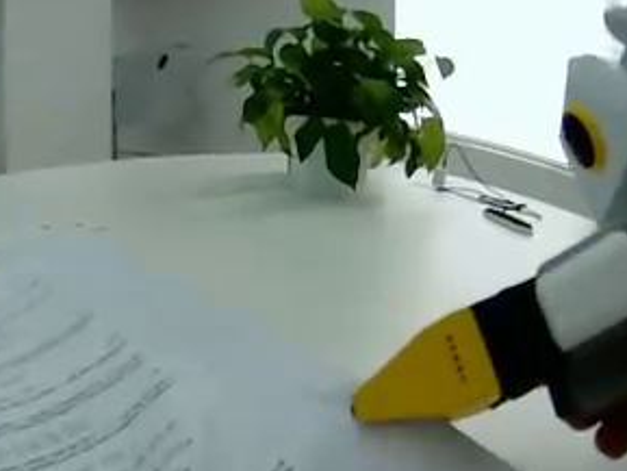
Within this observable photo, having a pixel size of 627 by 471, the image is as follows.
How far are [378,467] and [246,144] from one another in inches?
113.26

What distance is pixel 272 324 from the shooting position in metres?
0.269

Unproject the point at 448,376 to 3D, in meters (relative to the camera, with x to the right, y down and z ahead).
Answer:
(0.040, 0.037, 0.122)

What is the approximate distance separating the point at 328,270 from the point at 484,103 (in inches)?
82.85

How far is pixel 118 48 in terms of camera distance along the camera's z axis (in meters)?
3.451

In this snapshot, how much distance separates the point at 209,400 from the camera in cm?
17.2

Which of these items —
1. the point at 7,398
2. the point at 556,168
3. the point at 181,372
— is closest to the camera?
the point at 7,398

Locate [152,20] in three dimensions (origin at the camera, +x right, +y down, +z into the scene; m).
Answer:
(-1.123, -1.781, 3.227)

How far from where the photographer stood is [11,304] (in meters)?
0.229

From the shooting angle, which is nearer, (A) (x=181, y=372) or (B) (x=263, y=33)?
(A) (x=181, y=372)

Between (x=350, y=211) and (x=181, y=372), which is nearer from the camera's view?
(x=181, y=372)

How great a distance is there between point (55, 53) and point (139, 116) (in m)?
1.073

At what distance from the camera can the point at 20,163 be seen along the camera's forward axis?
2.279 metres

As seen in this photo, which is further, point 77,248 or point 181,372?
point 77,248

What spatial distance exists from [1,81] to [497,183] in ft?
8.861

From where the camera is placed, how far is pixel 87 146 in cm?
267.2

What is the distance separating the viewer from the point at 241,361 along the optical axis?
208mm

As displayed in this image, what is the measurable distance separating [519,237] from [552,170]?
1529 millimetres

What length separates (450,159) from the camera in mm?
2267

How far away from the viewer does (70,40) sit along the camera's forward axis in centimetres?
238.3

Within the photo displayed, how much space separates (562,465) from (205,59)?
318.2 cm

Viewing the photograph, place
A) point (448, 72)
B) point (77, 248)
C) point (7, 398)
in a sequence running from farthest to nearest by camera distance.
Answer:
point (448, 72), point (77, 248), point (7, 398)

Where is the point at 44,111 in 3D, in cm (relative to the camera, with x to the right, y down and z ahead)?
(-153.0, -83.3, 235.0)
